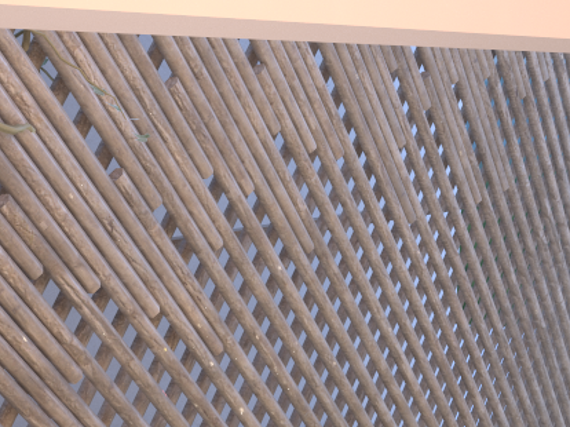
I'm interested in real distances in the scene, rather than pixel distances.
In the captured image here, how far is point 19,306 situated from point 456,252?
1.79 m

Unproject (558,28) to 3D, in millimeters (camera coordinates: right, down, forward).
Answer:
(48, -30, 235)

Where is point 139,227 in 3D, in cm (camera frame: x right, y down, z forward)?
(-28, 2, 229)

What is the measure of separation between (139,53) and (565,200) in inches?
92.0

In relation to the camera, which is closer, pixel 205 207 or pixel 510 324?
pixel 205 207

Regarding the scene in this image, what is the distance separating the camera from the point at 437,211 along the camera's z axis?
11.2 ft

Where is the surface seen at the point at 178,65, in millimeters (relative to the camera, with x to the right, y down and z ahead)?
(-211, -267, 2410)

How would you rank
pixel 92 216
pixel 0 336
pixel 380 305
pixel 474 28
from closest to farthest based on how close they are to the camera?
1. pixel 474 28
2. pixel 0 336
3. pixel 92 216
4. pixel 380 305

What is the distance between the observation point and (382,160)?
10.3ft

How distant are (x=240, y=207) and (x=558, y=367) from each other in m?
2.11

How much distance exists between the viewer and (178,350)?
4362mm

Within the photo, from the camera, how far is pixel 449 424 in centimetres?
358

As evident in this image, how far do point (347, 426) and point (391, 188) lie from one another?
61 cm

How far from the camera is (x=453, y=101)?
3.45 meters

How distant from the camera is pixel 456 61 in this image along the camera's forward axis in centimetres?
346

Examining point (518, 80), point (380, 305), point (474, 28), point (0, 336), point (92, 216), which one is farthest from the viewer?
point (518, 80)

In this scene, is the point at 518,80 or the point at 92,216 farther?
the point at 518,80

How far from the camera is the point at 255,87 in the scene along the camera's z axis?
8.64ft

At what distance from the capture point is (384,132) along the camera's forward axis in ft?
10.3

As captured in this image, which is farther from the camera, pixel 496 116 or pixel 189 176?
pixel 496 116

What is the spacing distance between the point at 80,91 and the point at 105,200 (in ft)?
0.64

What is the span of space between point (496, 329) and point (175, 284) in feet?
5.64

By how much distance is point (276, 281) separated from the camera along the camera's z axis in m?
2.75
